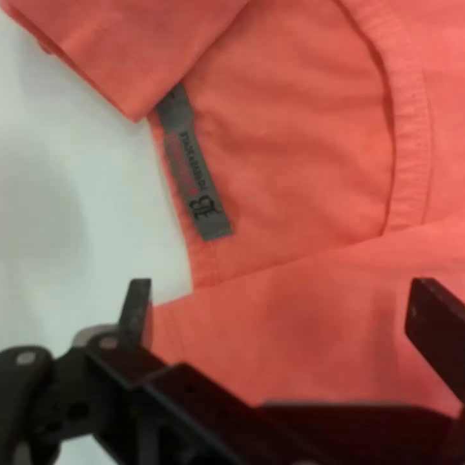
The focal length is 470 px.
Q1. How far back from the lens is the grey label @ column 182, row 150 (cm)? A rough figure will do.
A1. Close to 18cm.

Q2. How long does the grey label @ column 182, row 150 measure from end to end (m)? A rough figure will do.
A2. 0.06m or so.

